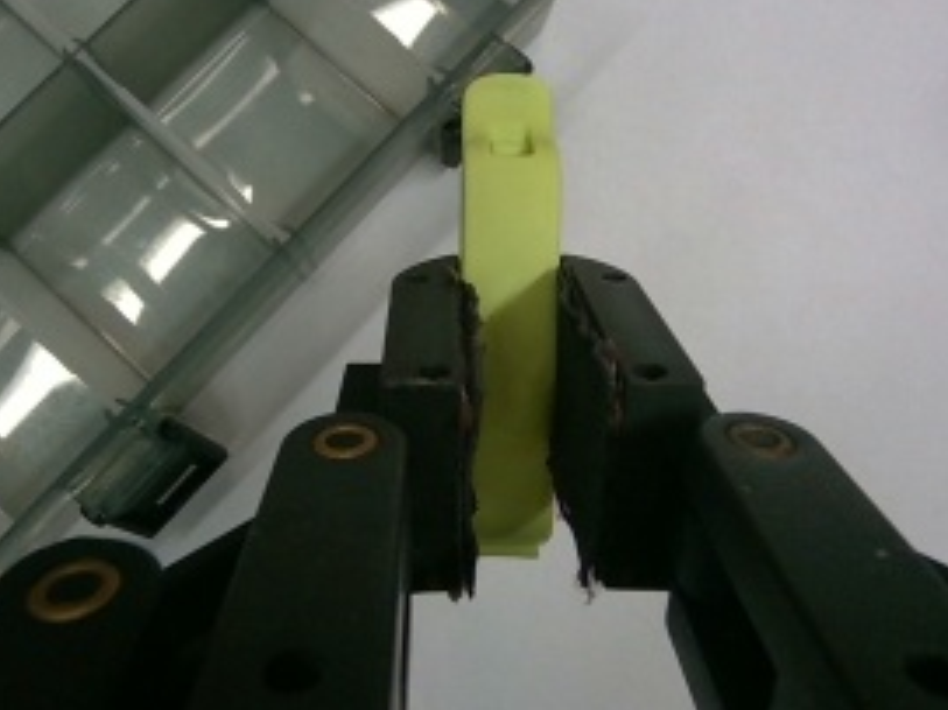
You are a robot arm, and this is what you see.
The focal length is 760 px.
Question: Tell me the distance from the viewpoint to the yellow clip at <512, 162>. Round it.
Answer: Somewhere near 9 cm.

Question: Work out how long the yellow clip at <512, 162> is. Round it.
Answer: Probably 6 cm.

